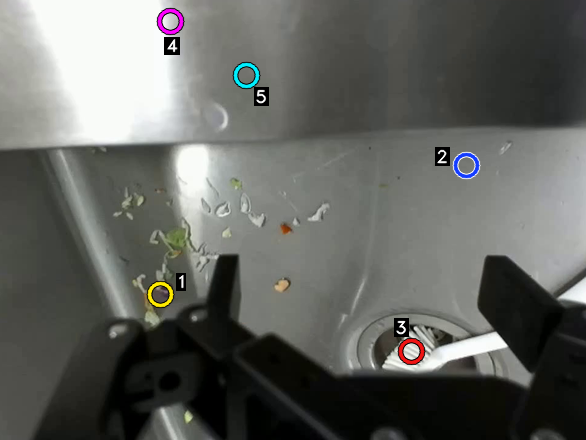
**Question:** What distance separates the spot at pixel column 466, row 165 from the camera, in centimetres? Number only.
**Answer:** 28.7

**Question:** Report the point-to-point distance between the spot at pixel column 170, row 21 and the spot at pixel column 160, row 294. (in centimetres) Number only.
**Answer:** 35.1

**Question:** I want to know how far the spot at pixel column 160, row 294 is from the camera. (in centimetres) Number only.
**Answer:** 44.0

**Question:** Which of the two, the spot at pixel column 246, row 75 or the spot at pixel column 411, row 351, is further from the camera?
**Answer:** spot at pixel column 411, row 351

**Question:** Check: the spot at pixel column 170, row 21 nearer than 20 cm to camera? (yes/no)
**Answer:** Yes

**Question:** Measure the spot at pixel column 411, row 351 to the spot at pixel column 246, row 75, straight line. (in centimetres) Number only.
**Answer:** 31.1

